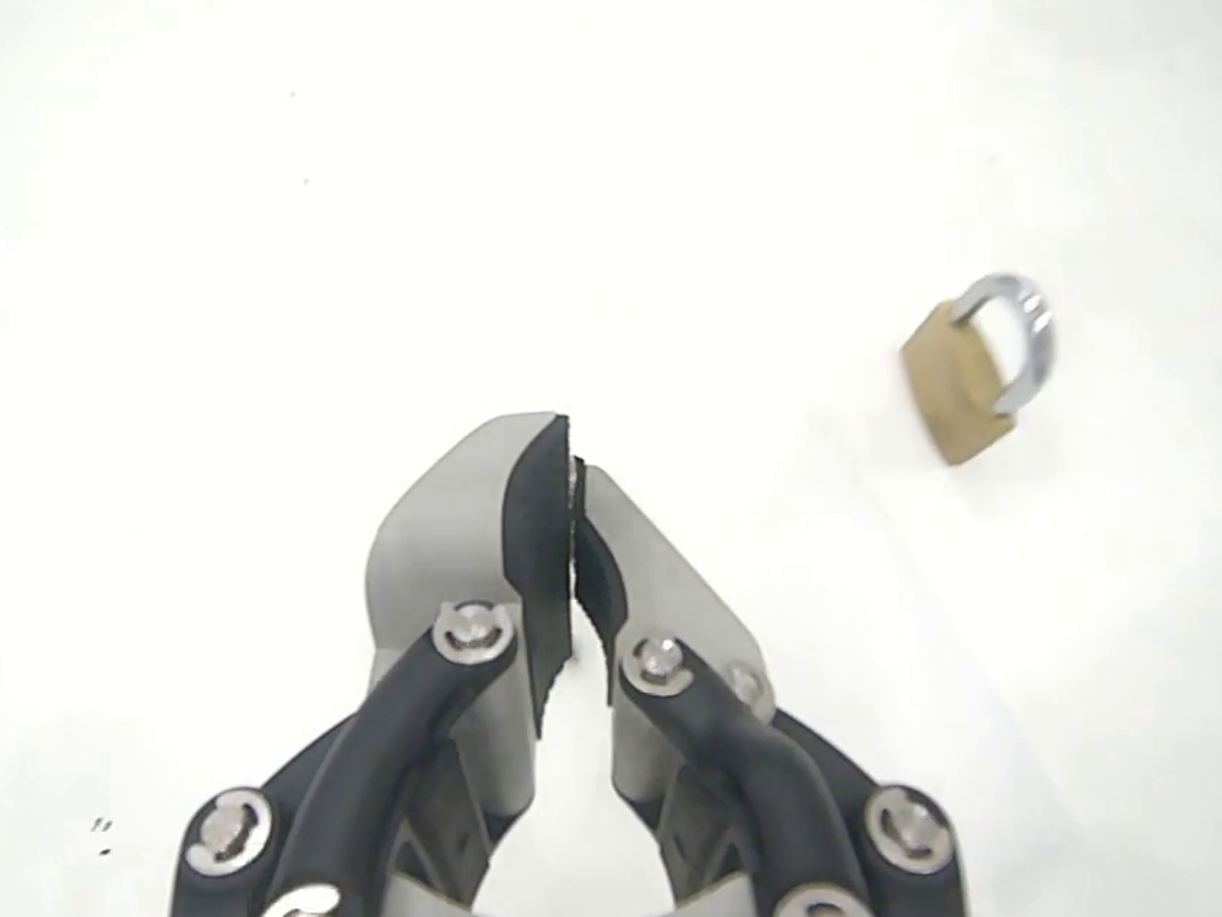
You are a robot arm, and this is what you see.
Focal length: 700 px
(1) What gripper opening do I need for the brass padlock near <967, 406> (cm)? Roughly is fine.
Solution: 4 cm
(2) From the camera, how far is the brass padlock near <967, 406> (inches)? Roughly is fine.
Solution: 8 in
